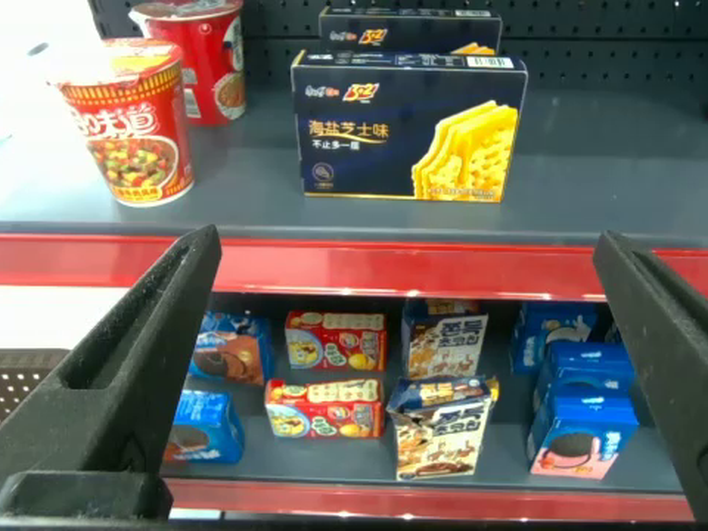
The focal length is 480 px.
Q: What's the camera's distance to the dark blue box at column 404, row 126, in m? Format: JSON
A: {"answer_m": 0.346}
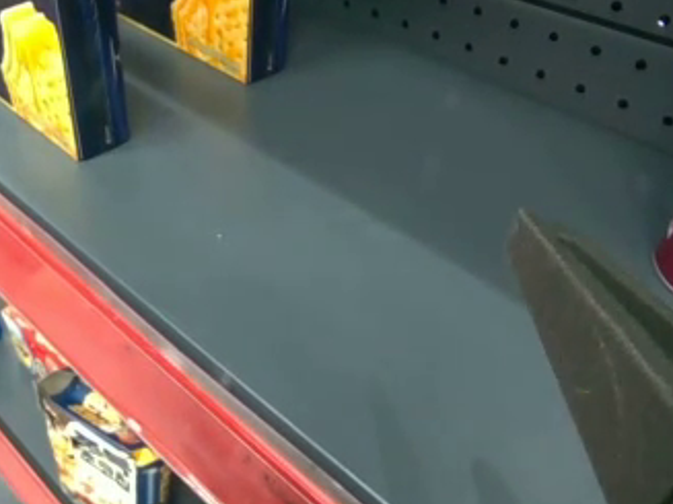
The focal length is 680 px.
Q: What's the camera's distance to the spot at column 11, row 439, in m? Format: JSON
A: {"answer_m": 0.626}
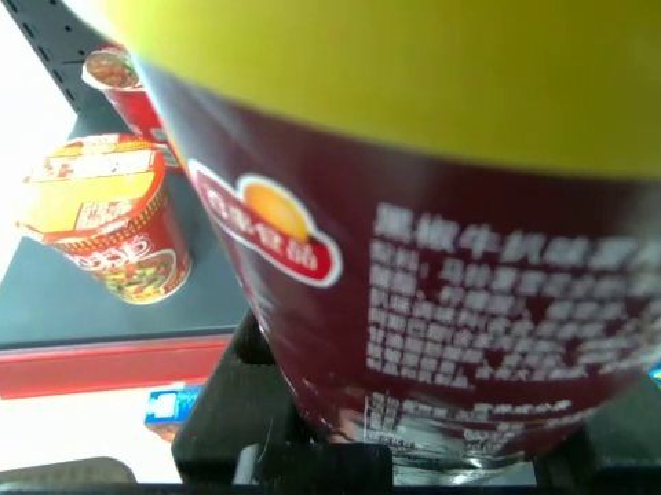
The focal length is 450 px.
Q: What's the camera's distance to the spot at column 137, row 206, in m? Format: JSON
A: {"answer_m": 0.284}
